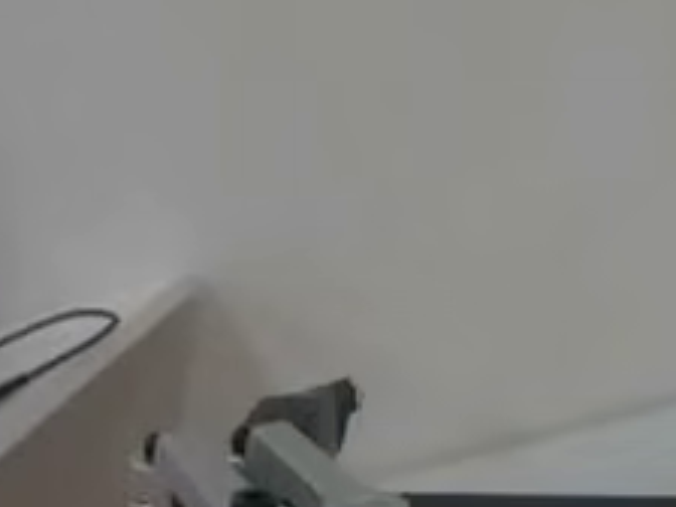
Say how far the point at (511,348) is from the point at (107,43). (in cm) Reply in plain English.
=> In the real scene, the point at (511,348) and the point at (107,43) are separated by 38.9 cm, point to point.
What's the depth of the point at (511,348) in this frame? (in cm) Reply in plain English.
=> The distance from the camera to the point at (511,348) is 76.0 cm.
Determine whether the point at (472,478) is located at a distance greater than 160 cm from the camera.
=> No
